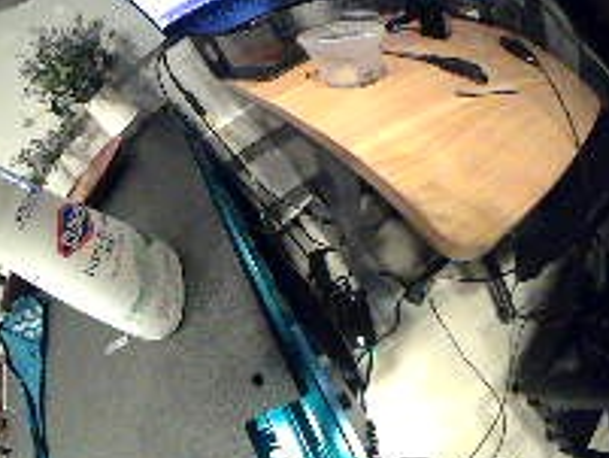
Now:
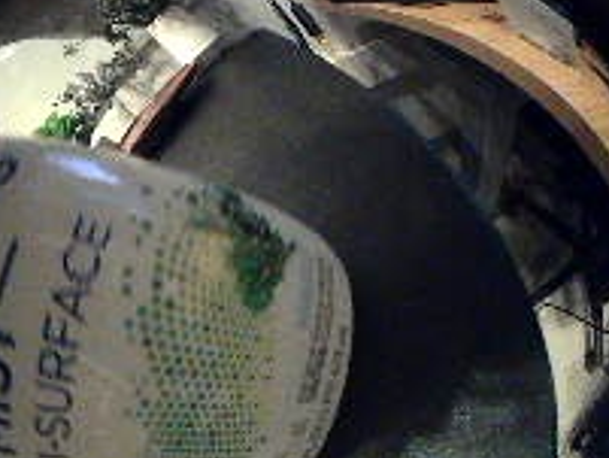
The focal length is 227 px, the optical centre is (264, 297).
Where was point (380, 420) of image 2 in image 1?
[193, 300]
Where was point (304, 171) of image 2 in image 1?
[171, 218]
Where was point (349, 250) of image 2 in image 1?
[183, 246]
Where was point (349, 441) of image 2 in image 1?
[185, 313]
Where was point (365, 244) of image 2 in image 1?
[188, 242]
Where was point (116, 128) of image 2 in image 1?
[61, 188]
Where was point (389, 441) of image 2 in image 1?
[197, 307]
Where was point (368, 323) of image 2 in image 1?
[188, 269]
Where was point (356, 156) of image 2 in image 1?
[189, 208]
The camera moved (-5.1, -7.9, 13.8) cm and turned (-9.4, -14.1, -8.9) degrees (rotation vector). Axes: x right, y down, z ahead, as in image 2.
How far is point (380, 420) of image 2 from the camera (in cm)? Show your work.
Match in image 1: (193, 300)
Lens distortion: too large to triangulate
Estimated depth ≈ 6.8 cm
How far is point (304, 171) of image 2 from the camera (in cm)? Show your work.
Match in image 1: (171, 218)
Lens distortion: too large to triangulate
Estimated depth ≈ 11.2 cm
